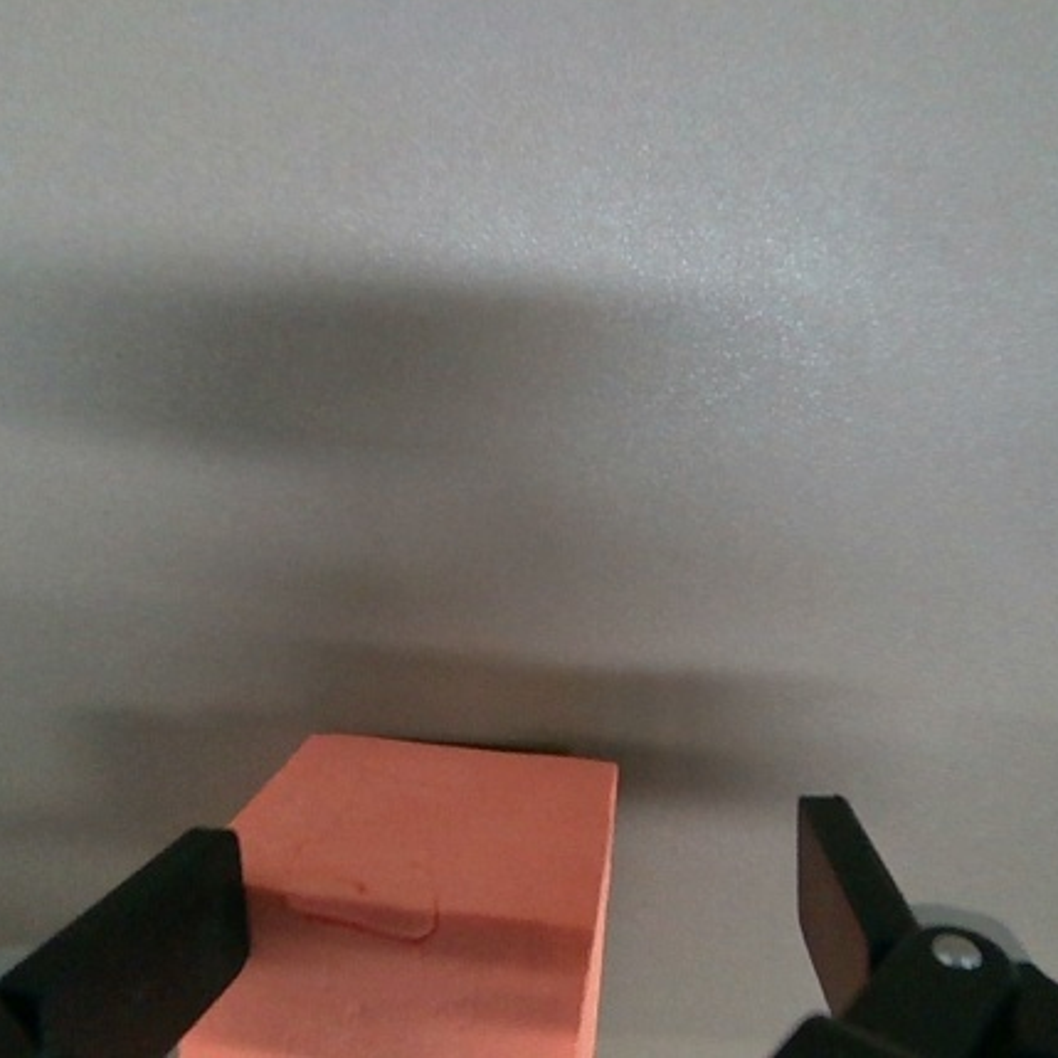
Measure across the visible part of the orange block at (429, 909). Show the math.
True size ≈ 5.4 cm
Endpoints: (251, 895), (602, 924)
Apparent size = sqrt((602 - 251)^2 + (924 - 895)^2) = 352 px
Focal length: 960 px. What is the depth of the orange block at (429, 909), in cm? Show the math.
Depth = focal length * true size / apparent size = 960 * 5.4 / 352 = 14.7 cm
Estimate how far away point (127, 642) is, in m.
0.19
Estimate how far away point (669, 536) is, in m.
0.19
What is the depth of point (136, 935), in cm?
11.6
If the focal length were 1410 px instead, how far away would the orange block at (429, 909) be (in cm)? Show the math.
Depth = focal length * true size / apparent size = 1410 * 5.4 / 352 = 21.6 cm
